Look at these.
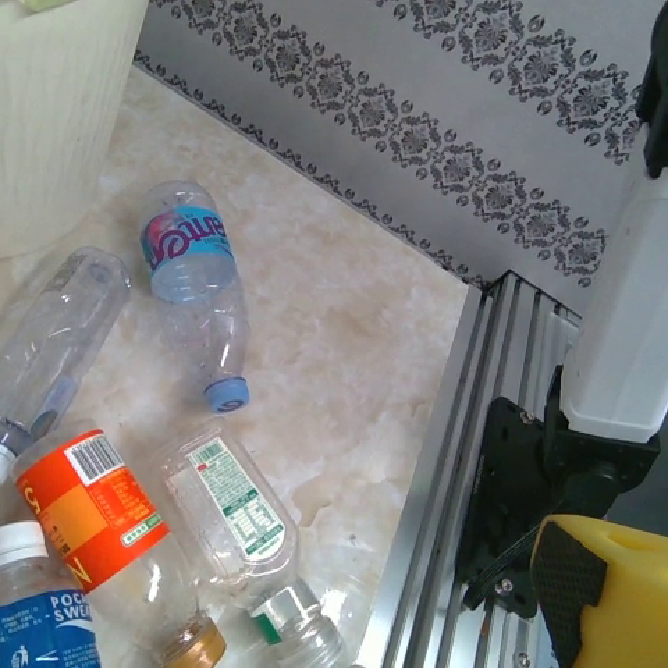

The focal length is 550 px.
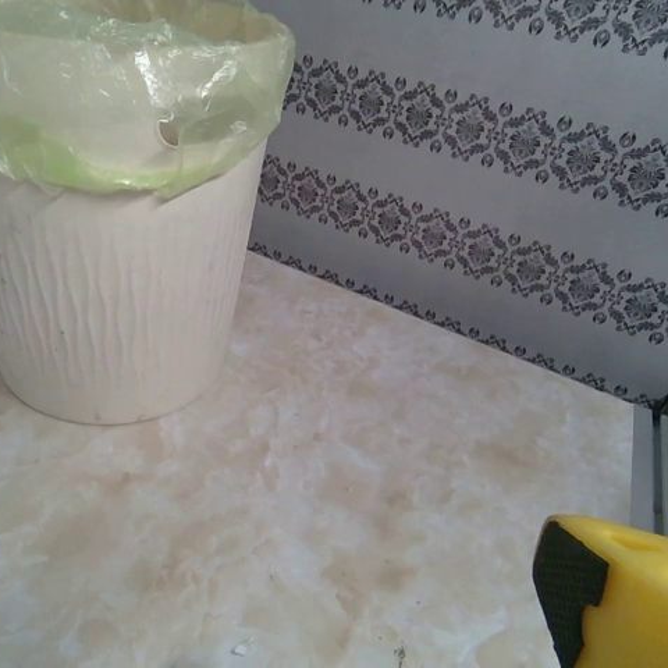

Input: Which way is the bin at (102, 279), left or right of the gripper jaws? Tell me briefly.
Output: Hmm, left.
